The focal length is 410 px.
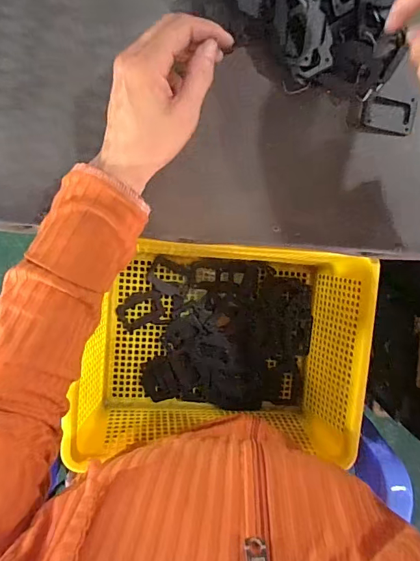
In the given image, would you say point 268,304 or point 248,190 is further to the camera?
point 268,304

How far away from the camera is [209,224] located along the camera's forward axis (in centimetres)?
37.1

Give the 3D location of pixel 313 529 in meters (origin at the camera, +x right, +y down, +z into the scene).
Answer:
(0.056, 0.135, 0.222)

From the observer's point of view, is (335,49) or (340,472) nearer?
(340,472)

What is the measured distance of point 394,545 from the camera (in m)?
0.207

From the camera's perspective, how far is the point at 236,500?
238 mm

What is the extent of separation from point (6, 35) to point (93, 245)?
0.593ft

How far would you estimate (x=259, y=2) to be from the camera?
314mm

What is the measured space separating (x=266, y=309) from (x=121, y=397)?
20.9cm

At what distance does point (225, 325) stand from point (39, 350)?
0.249m

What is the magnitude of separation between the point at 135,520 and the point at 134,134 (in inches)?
9.59

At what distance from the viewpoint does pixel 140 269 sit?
1.601ft

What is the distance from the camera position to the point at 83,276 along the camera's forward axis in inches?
12.01

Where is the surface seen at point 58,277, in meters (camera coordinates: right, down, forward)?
(-0.110, -0.002, 0.297)

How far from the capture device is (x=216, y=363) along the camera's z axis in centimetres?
50.5

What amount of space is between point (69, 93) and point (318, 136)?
0.697 ft

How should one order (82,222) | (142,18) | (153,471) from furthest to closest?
(142,18), (82,222), (153,471)

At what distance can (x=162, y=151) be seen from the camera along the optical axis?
300 mm

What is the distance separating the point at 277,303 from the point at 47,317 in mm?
298

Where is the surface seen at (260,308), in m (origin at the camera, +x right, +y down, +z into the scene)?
(0.063, 0.034, 0.511)

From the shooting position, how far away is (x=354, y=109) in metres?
0.354

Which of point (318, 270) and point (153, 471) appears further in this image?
point (318, 270)

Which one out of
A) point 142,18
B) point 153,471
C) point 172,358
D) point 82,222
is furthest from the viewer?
point 172,358
